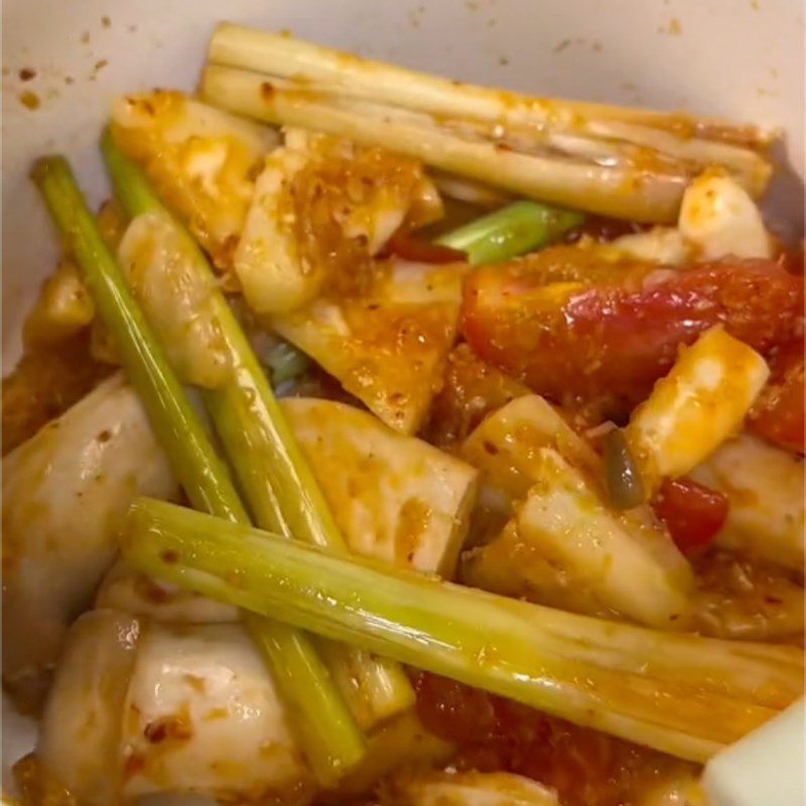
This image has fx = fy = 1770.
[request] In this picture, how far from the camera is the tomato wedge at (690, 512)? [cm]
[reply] 26.1 centimeters.
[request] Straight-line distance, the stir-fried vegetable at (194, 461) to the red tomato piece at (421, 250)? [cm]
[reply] 5.0 centimeters.
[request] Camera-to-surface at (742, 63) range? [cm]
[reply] 27.6 centimeters.
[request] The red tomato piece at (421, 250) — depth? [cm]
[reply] 27.6 centimeters.
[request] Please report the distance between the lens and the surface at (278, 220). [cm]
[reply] 26.3 centimeters.
